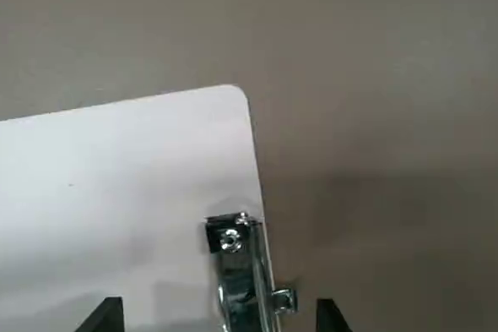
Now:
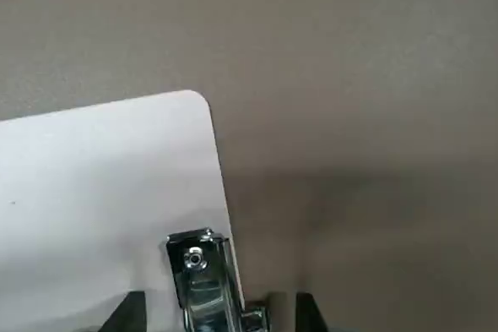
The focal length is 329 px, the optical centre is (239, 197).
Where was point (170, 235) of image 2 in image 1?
[208, 218]
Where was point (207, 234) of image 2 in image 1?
[242, 217]
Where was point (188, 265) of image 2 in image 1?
[223, 246]
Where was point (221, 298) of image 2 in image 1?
[253, 278]
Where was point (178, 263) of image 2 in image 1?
[215, 243]
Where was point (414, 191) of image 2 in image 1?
[438, 184]
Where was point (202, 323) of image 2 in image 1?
[234, 300]
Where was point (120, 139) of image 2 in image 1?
[164, 130]
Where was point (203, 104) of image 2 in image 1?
[242, 98]
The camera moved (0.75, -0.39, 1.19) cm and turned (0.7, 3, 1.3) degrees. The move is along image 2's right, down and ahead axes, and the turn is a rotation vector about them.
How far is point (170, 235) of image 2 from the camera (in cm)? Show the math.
In image 1: (208, 218)
Lens distortion: small
With the camera's turn undone = (208, 218) rotated by (-0.7, -3, -1.3) degrees = (191, 223)
Parallax in x = 191 - 170 = 21 px
Pixels from centre = 191 - 239 = -48 px
Depth = (focal length * move right - pixels from centre * move ahead) / parallax = (329 * 0.75 - (-48) * 1.19) / 21 = (246.75 - (-57.12)) / 21 = 303.87 / 21 = 14.5 cm
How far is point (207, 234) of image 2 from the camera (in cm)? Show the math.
In image 1: (242, 217)
Lens distortion: small
With the camera's turn undone = (242, 217) rotated by (-0.7, -3, -1.3) degrees = (225, 221)
Parallax in x = 225 - 207 = 18 px
Pixels from centre = 225 - 239 = -14 px
Depth = (focal length * move right - pixels from centre * move ahead) / parallax = (329 * 0.75 - (-14) * 1.19) / 18 = (246.75 - (-16.66)) / 18 = 263.41 / 18 = 14.6 cm
